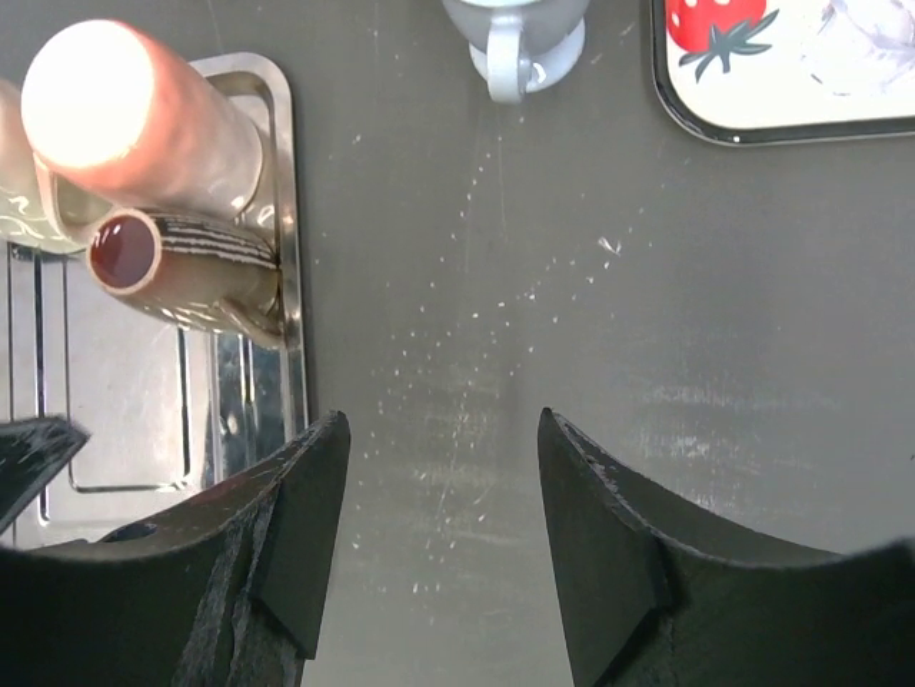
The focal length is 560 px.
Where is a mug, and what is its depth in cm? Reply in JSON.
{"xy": [198, 272], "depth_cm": 27.6}
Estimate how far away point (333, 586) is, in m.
0.324
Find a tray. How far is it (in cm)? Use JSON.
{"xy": [182, 408], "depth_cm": 34.7}
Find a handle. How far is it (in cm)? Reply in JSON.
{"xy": [506, 60], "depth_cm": 23.5}
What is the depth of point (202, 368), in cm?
34.6
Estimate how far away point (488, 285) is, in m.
0.317
